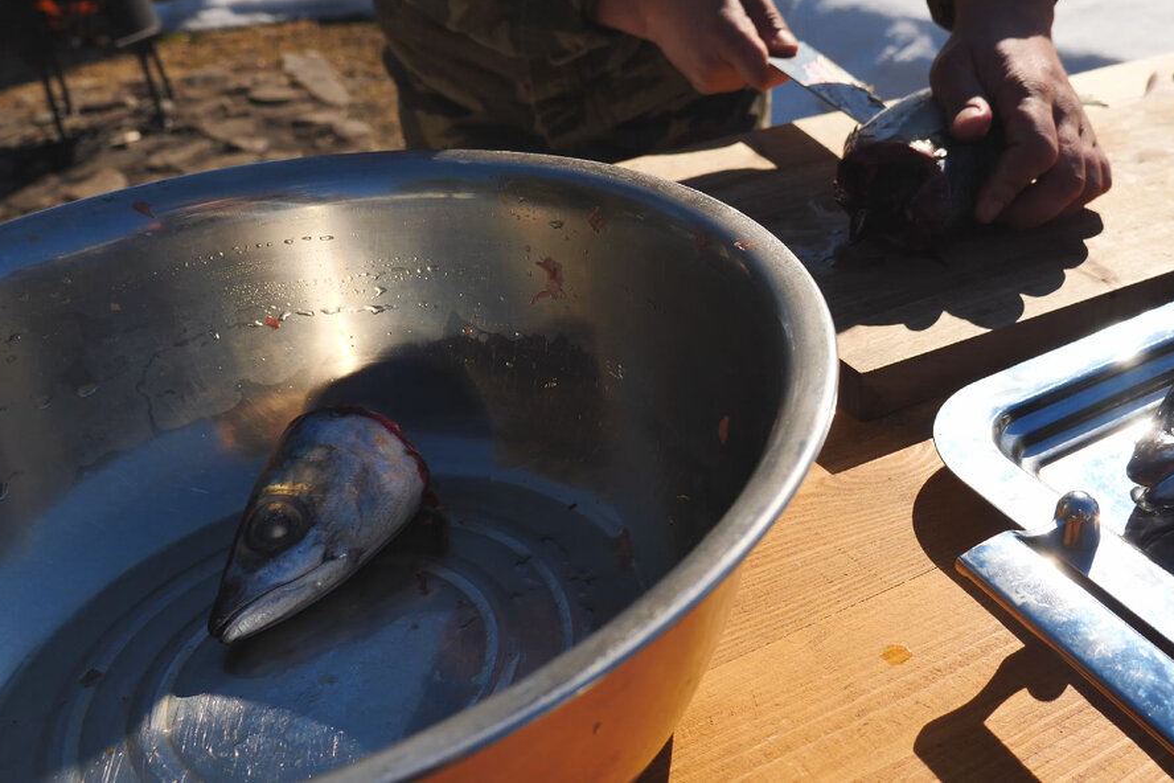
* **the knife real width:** 0.02 m
